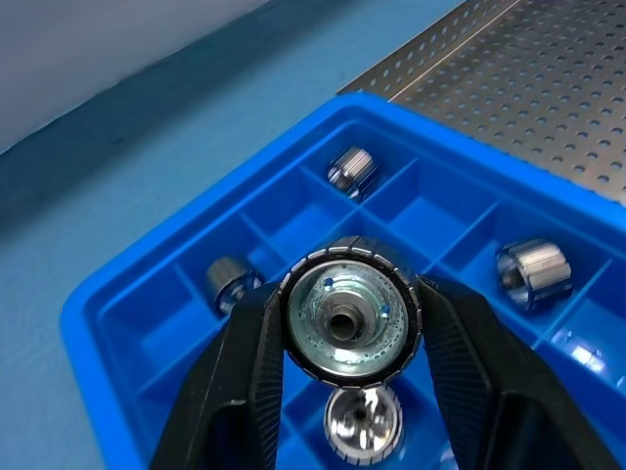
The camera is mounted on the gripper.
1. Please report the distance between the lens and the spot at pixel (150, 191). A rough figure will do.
It's 33 cm away.
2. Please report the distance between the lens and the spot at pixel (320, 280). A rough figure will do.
It's 10 cm away.
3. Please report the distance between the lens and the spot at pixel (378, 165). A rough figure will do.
It's 26 cm away.
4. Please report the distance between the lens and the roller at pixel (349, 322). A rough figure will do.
It's 10 cm away.
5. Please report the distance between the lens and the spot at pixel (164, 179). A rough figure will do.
It's 33 cm away.
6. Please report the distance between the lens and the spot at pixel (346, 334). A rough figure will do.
It's 10 cm away.
